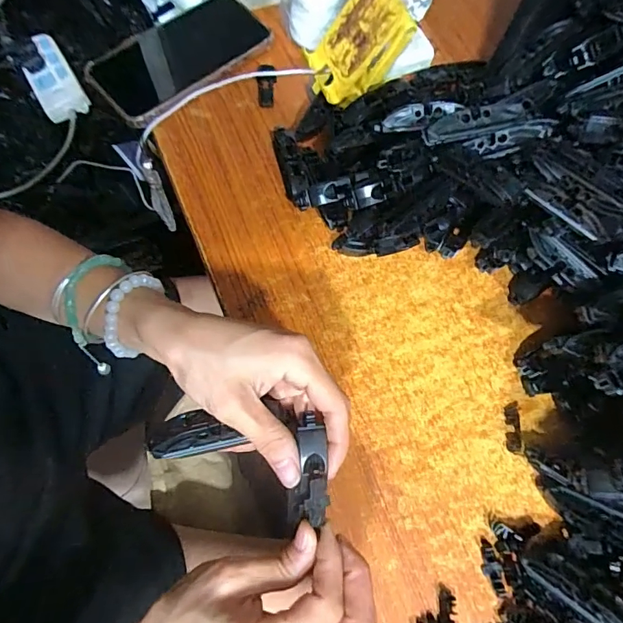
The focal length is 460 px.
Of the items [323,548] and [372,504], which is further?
[372,504]

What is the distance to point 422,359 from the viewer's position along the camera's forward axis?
0.369 metres

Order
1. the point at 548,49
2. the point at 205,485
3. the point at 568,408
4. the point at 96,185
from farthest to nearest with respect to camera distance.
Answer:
1. the point at 96,185
2. the point at 205,485
3. the point at 548,49
4. the point at 568,408

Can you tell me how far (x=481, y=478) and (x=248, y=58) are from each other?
16.96 inches

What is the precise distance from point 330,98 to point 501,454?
33.1cm

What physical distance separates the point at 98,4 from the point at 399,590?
113.7 centimetres

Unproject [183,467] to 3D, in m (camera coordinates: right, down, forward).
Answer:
(-0.164, 0.199, 0.579)

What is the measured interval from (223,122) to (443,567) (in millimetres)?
408

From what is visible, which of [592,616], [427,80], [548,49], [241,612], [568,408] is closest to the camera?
[241,612]

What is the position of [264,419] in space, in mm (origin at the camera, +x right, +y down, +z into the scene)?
(-24, 57, 239)

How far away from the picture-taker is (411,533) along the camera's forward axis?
0.322 metres

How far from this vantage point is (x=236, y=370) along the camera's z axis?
0.238m

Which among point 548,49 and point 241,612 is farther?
point 548,49

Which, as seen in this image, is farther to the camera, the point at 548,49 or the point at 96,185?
the point at 96,185

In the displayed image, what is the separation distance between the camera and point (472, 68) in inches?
17.88

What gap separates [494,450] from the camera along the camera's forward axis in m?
0.349

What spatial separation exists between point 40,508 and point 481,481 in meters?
0.371

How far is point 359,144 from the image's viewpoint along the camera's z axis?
392 millimetres

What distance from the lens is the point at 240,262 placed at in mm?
385

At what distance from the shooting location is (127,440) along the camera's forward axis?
845 mm

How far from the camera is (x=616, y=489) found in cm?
28.1

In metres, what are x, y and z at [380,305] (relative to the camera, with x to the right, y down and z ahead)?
(0.057, -0.005, 0.382)

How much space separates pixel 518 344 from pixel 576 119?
0.563 ft
